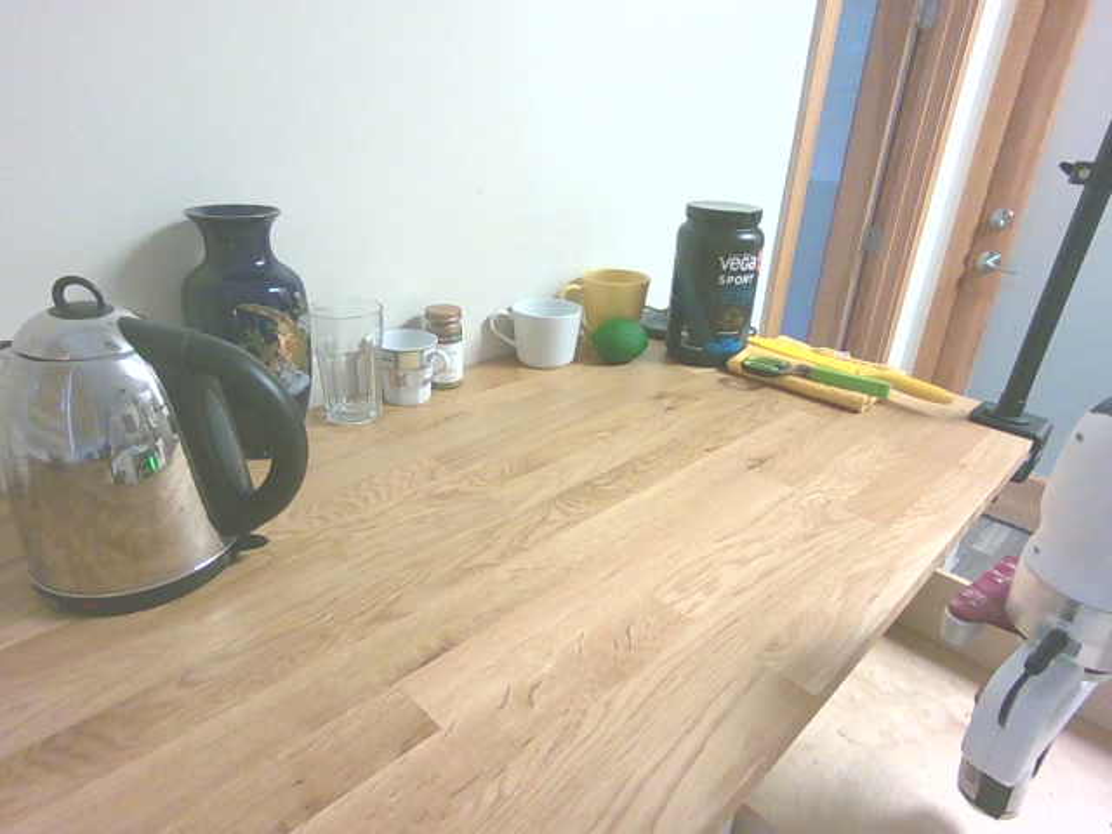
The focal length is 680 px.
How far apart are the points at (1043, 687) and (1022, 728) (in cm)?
3.0
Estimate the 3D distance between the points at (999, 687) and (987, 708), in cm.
1.6
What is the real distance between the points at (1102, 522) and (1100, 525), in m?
0.003
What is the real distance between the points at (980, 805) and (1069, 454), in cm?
30.7
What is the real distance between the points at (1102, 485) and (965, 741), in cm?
19.1
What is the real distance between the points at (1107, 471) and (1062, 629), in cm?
11.3
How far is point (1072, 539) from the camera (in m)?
0.43
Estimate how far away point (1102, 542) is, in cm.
41.1
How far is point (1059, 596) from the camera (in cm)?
44.3
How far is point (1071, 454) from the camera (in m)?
0.43
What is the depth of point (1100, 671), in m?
0.44
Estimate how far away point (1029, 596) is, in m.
0.46
